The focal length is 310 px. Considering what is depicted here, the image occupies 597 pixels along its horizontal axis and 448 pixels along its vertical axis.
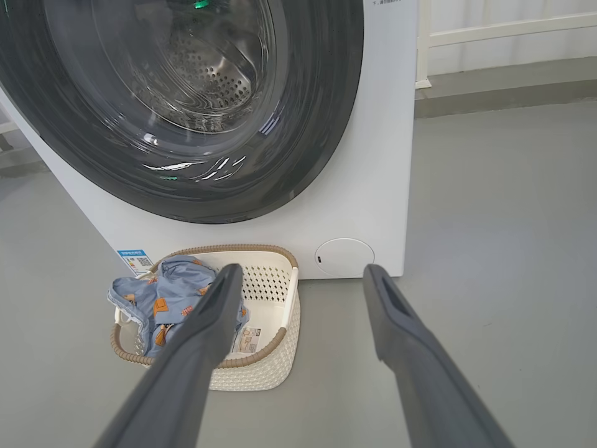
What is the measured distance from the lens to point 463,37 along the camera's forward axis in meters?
0.98

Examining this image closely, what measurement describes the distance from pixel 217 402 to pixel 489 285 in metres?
0.49

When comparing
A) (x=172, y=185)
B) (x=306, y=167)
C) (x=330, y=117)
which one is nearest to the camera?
(x=330, y=117)

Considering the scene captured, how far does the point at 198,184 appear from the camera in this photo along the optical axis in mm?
438

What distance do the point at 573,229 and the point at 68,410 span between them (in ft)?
3.18

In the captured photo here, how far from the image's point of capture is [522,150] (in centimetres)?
81.6

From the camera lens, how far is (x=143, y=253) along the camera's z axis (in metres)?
0.59

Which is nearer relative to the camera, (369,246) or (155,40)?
(155,40)

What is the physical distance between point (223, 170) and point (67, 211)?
3.161ft

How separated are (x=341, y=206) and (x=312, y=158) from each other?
0.394ft

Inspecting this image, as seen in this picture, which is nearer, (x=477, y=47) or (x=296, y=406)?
(x=296, y=406)

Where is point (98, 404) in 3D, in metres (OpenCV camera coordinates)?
(-0.333, 0.302, 0.492)

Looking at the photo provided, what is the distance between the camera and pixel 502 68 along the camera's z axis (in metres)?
1.11

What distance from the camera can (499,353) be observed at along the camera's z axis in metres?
0.44

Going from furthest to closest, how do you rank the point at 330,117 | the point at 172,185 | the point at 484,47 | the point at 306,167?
the point at 484,47
the point at 172,185
the point at 306,167
the point at 330,117

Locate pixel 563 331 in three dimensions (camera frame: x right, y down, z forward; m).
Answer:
(0.388, 0.157, 0.443)

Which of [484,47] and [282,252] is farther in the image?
[484,47]

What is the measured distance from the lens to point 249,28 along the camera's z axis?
35.9cm

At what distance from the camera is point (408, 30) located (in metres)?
0.32

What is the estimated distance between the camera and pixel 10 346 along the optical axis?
0.63m

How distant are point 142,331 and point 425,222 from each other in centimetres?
58.8

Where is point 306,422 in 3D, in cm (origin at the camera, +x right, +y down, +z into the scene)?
(1.2, 27.4, 42.1)

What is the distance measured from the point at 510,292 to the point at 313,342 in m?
0.34
